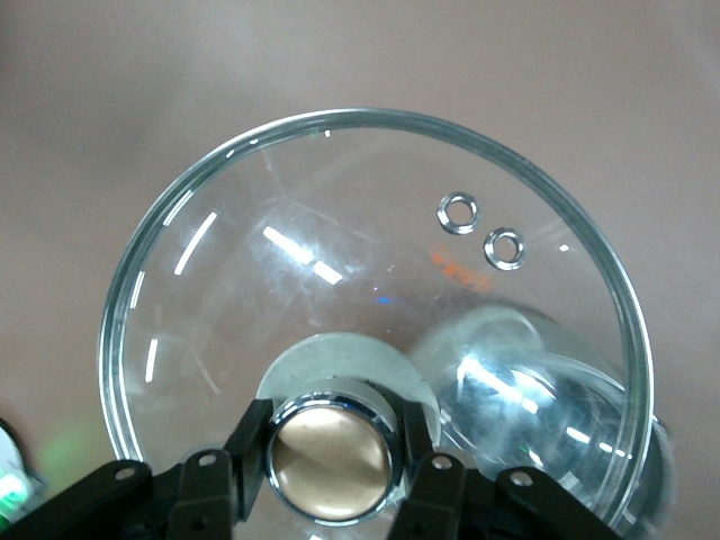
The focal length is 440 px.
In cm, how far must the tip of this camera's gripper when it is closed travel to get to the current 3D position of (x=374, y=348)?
3.7

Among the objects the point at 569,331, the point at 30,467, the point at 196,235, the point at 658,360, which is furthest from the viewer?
the point at 30,467

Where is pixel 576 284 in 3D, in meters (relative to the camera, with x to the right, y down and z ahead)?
(0.206, 0.009, 0.421)

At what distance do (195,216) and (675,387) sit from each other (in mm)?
528

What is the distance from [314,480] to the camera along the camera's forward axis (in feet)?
0.455

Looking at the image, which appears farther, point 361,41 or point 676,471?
point 676,471

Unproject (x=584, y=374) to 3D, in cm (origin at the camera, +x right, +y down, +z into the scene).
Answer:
(16.4, 7.4, 32.2)

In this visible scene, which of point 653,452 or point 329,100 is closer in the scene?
point 329,100

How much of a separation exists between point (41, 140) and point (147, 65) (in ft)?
0.539

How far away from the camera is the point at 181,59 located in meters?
0.472

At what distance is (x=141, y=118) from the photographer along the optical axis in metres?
0.491

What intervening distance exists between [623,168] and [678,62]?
10.6cm

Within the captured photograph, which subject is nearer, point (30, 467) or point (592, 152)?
point (592, 152)

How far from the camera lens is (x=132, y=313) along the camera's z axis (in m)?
0.199

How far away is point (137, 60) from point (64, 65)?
0.090m

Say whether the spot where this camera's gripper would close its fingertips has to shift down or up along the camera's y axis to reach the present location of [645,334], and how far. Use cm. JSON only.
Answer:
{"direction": "up", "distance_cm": 3.8}

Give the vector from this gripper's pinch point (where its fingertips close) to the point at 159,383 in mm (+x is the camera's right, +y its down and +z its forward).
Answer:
(-93, -8, 55)

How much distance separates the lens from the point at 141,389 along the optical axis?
20.9cm

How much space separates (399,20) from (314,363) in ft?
1.331

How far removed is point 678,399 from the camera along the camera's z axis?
480mm

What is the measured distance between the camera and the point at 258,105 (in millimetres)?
473

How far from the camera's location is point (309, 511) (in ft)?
0.456

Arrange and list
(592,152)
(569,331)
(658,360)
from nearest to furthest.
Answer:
(569,331) → (592,152) → (658,360)

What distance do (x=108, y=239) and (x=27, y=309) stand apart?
0.523 ft

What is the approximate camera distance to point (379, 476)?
0.137m

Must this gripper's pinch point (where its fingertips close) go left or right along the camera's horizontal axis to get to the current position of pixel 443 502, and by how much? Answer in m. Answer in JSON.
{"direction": "right", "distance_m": 0.028}

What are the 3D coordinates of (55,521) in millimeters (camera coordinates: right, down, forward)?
(-64, 51, 90)
